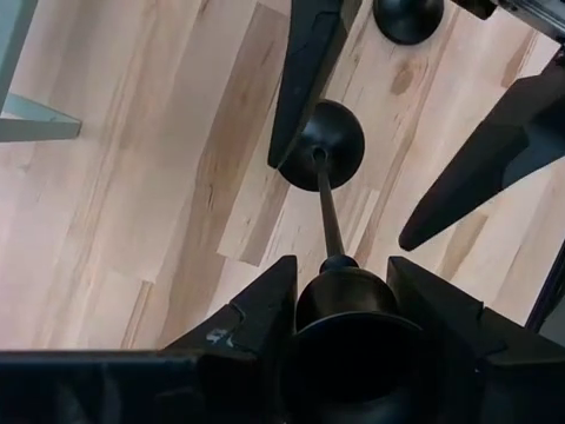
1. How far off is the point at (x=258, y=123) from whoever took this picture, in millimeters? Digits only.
361
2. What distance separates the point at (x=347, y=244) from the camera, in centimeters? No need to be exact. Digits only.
39
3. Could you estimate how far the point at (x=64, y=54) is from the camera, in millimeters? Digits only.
338
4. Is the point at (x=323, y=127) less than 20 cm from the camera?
no
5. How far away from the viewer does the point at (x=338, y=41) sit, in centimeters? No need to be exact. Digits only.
12
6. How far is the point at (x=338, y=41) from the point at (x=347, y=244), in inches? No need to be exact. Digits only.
11
